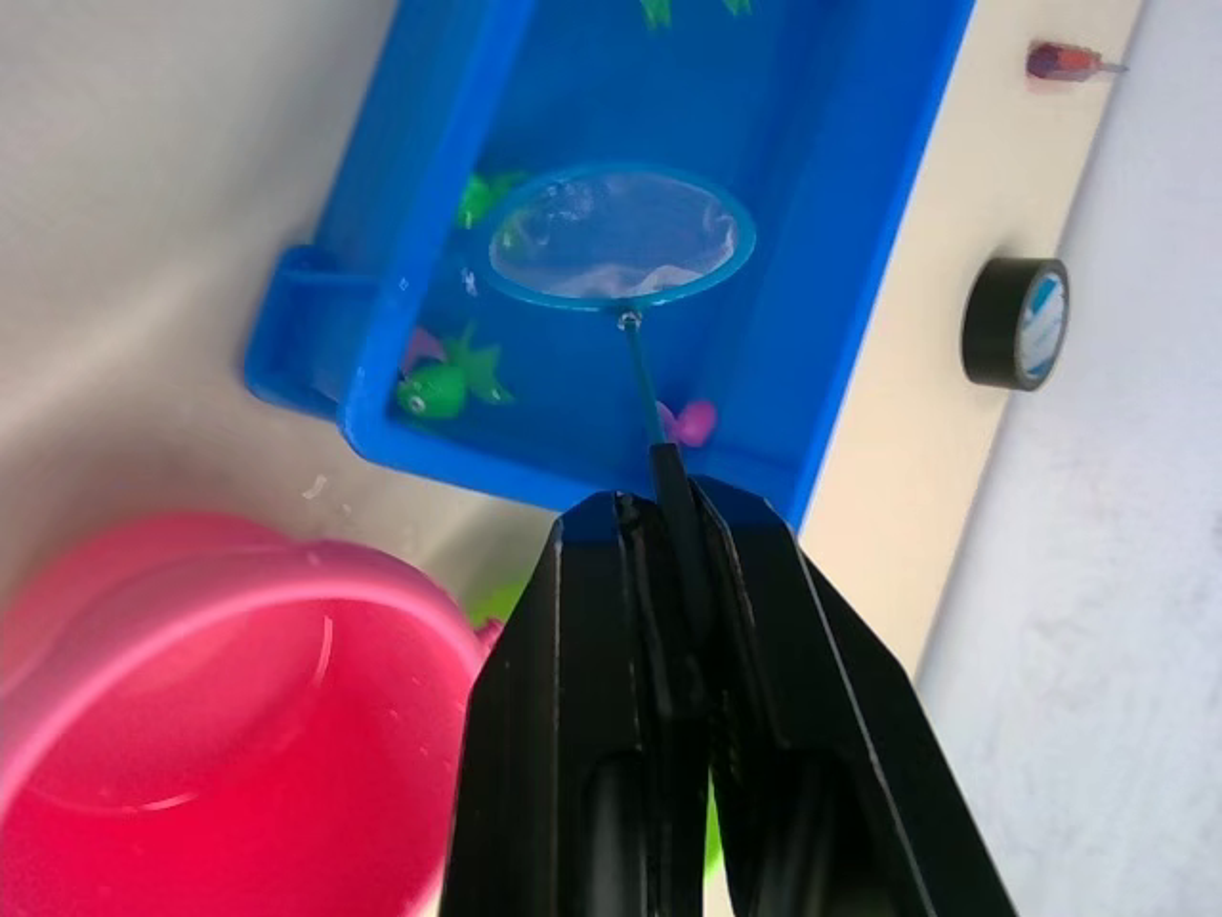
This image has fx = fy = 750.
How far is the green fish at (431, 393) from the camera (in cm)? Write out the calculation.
Real size ≈ 1.6 cm
Endpoints: (431, 363), (431, 417)
Apparent size = 417 - 363 = 54 px
Depth = focal length × real size / apparent size = 750 × 1.6 / 54 = 22.2 cm
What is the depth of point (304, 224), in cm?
20.7
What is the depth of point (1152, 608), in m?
0.569
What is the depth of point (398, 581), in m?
0.154
